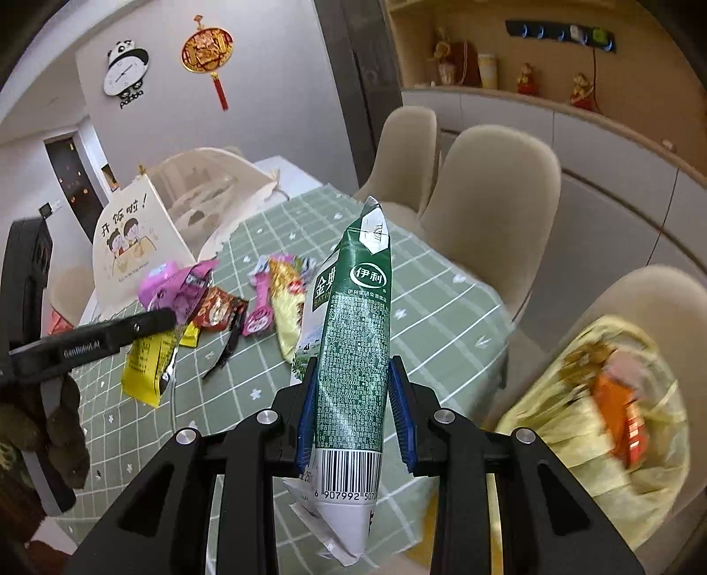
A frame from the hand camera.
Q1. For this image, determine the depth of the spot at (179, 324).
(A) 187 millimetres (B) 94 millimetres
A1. (A)

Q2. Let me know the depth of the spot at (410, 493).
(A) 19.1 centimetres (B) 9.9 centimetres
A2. (A)

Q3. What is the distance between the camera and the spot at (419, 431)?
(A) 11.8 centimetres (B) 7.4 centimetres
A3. (B)

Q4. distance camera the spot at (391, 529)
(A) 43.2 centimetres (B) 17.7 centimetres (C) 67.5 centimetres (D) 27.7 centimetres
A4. (B)

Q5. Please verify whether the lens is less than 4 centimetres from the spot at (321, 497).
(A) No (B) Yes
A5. (A)

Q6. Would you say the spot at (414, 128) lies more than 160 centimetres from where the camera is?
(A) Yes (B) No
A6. (B)

